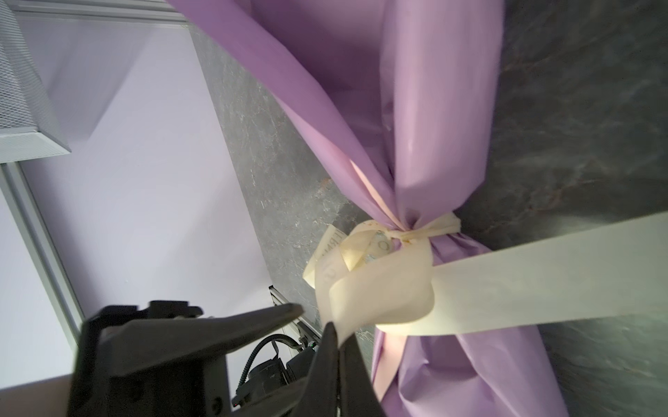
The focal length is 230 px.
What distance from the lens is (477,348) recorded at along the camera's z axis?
0.090 meters

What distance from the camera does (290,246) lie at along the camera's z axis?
1.385 ft

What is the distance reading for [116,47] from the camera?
54.4 cm

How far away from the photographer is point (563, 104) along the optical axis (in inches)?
3.53

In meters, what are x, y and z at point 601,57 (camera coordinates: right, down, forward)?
(0.089, -0.045, 0.079)

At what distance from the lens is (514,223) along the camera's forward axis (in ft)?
0.378

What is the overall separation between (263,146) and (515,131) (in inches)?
13.49

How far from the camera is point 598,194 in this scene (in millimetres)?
89

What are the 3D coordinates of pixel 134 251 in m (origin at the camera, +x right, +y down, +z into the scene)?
(-0.474, 0.112, 0.546)

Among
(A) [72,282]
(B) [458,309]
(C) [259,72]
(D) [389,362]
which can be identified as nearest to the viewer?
(C) [259,72]

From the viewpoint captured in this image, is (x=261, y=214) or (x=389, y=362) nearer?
(x=389, y=362)

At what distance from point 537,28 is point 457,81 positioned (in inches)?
2.29

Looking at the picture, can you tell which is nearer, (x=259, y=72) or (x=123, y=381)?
(x=259, y=72)

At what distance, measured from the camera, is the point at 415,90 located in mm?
70

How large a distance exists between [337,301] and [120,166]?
68.4 cm

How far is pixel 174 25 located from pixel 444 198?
31.67 inches

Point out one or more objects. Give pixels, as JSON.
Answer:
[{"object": "cream ribbon", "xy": [383, 288]}]

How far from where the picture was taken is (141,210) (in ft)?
1.818
